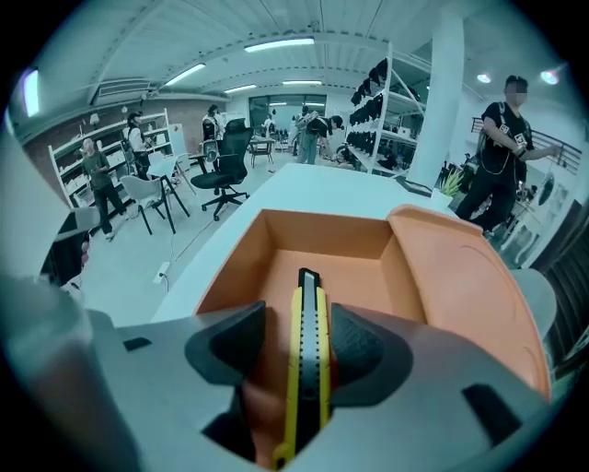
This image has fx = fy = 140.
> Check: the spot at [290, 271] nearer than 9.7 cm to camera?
No
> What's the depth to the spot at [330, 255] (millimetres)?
165 mm
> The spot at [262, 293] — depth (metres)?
0.130 m
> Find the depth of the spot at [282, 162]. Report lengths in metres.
3.780 m
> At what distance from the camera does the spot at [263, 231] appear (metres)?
0.146 m
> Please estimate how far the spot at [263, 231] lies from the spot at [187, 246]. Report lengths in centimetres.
156.1 cm
